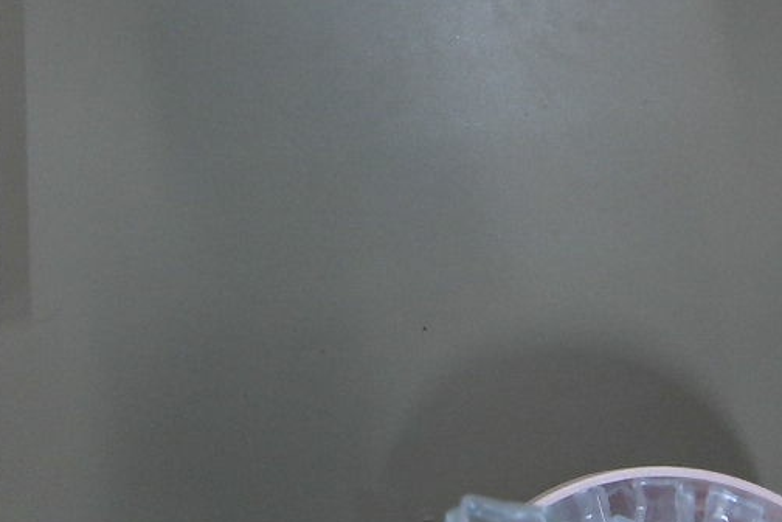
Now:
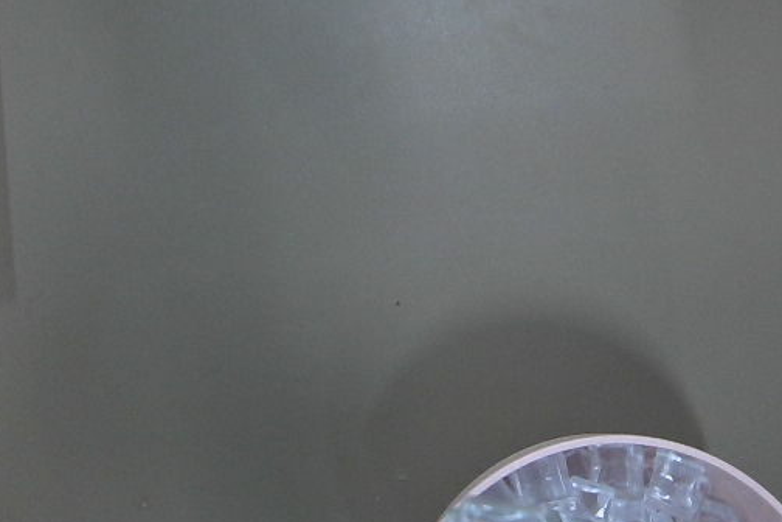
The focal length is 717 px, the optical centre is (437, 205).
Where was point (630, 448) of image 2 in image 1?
[679, 486]
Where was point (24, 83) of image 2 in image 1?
[48, 100]
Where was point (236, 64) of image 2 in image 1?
[261, 81]
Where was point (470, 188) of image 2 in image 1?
[501, 207]
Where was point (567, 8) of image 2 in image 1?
[601, 22]
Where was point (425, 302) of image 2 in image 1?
[454, 327]
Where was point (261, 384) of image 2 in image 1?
[279, 413]
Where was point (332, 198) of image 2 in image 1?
[357, 217]
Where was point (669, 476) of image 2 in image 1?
[724, 516]
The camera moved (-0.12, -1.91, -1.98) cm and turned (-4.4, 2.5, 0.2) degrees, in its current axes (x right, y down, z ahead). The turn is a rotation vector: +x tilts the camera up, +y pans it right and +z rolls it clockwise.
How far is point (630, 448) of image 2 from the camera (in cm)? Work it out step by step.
Match in image 1: (679, 486)
Lens distortion: small
Corrected for the turn = (679, 486) rotated by (4.4, -2.5, -0.2) degrees = (640, 420)
Disparity in y = 420 - 448 = -28 px
Pixels from centre = 420 - 205 = 215 px
Depth = (focal length · move down - pixels from centre · move ahead) / disparity = (717 · (-1.91) - 215 · (-1.98)) / (-28) = (-1369.47 - (-425.7)) / (-28) = -943.77 / (-28) = 33.7 cm
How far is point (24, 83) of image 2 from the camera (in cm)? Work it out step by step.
Match in image 1: (48, 100)
Lens distortion: small
Corrected for the turn = (48, 100) rotated by (4.4, -2.5, -0.2) degrees = (0, 41)
Disparity in y = 41 - 83 = -42 px
Pixels from centre = 41 - 205 = -164 px
Depth = (focal length · move down - pixels from centre · move ahead) / disparity = (717 · (-1.91) - (-164) · (-1.98)) / (-42) = (-1369.47 - 324.72) / (-42) = -1694.19 / (-42) = 40.3 cm
